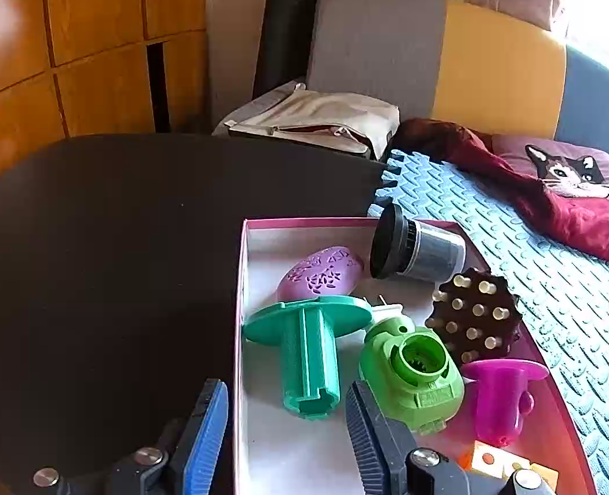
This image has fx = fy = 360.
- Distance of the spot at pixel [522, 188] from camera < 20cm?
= nope
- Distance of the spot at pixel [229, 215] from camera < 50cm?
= yep
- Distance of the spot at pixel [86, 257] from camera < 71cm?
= yep
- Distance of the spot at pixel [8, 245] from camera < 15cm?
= nope
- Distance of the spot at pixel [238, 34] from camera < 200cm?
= yep
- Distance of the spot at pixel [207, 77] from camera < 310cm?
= yep
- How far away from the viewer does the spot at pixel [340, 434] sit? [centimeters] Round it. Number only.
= 17
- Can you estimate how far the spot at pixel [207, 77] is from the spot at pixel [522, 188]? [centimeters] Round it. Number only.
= 129
